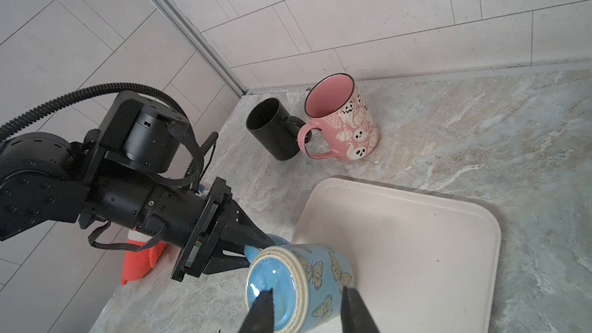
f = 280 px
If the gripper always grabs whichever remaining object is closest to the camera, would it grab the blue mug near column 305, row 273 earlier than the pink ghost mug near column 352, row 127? Yes
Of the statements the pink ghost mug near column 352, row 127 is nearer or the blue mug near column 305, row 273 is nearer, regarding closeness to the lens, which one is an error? The pink ghost mug is nearer
